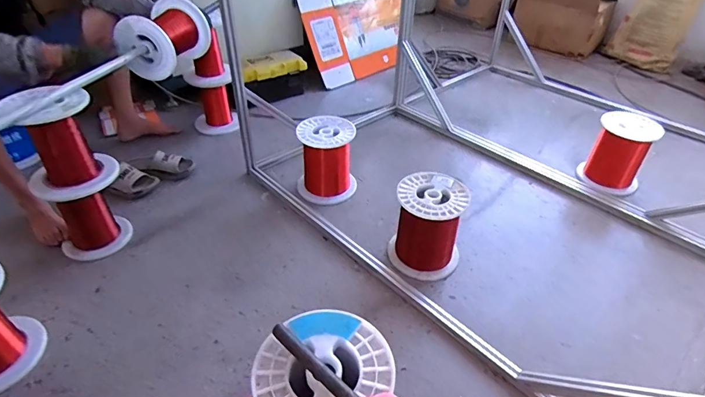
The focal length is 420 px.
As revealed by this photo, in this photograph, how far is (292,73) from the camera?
197.6 centimetres

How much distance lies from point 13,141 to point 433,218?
1.506 m

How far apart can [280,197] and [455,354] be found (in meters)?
0.758

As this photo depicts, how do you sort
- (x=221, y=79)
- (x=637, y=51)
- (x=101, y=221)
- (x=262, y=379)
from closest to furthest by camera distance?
(x=262, y=379), (x=101, y=221), (x=221, y=79), (x=637, y=51)

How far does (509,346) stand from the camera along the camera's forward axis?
1049 mm

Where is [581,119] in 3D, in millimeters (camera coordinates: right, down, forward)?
(1055, -365, 1912)

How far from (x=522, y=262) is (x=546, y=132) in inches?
32.79

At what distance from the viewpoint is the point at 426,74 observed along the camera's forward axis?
200.9 cm

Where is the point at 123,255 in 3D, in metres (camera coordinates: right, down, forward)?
(-0.673, 0.167, 1.229)

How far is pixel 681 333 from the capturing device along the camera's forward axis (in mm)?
1066

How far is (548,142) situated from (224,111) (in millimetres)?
1379

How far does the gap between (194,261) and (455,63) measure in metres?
1.865

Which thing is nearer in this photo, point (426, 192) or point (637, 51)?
point (426, 192)

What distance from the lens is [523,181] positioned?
1.563m

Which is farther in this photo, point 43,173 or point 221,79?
point 221,79

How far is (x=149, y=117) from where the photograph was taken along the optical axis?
5.995ft

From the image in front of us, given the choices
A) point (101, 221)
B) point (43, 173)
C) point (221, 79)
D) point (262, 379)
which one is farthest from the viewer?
point (221, 79)

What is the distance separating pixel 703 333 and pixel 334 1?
6.504ft

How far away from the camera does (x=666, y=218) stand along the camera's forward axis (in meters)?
1.374

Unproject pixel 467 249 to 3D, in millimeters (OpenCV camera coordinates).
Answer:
(347, 153, 1246)

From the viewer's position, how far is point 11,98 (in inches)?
40.66

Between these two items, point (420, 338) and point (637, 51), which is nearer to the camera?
point (420, 338)

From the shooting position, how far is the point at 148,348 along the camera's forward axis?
39.83 inches
